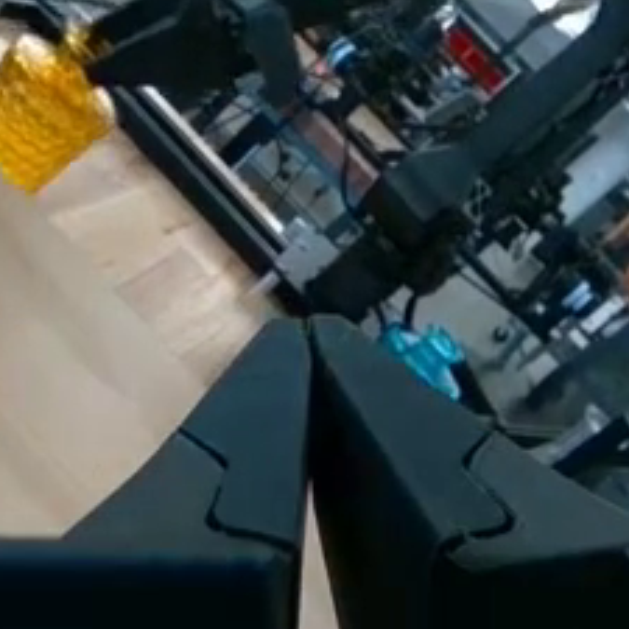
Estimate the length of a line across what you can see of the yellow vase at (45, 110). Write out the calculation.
True size ≈ 6.7 cm
Edges: (3, 60), (80, 151)
Apparent size = √((80 - 3)² + (151 - 60)²) = 119 px
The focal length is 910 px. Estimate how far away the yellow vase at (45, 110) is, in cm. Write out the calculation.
Depth = focal length · true size / apparent size = 910 · 6.7 / 119 = 51.2 cm
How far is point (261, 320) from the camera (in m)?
0.704
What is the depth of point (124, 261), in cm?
59.3
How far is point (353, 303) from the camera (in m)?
0.763
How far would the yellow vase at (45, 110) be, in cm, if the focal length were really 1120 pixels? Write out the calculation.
Depth = focal length · true size / apparent size = 1120 · 6.7 / 119 = 63.1 cm
